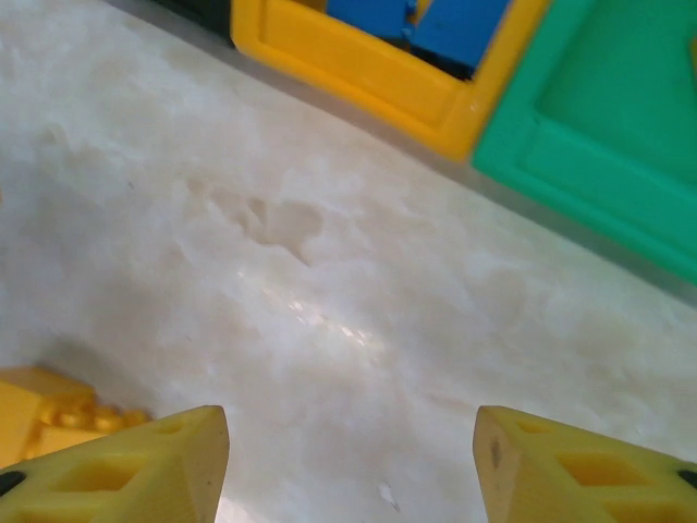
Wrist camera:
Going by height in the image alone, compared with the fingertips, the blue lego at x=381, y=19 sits higher.
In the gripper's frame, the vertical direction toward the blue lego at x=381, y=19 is up.
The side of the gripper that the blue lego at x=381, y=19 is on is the right.
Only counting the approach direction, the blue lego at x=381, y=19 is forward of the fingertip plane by 0.161 meters.
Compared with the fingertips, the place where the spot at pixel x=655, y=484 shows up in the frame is lower.
